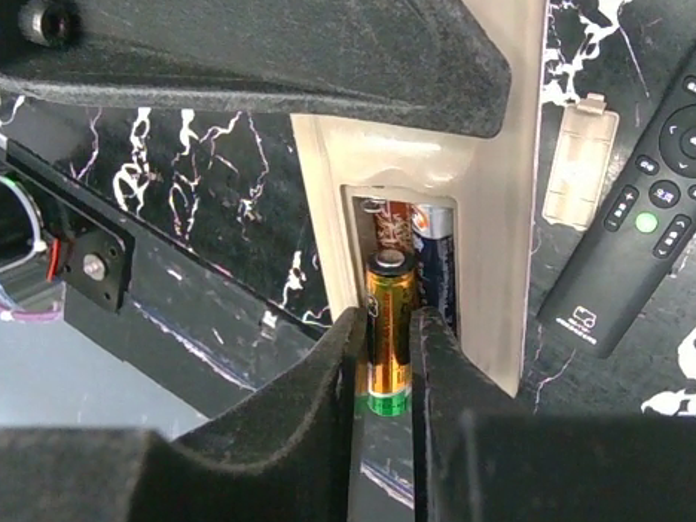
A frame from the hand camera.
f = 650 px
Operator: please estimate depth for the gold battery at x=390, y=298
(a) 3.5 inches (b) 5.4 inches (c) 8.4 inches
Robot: b
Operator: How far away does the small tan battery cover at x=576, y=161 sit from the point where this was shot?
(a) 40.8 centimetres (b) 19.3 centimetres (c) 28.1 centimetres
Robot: c
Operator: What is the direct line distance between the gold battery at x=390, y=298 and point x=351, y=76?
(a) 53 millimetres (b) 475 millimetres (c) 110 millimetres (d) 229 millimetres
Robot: a
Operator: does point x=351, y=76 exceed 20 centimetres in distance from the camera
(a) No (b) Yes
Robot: a
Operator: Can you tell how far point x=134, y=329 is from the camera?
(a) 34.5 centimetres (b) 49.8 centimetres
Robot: b
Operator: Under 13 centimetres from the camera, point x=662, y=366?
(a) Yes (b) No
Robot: b
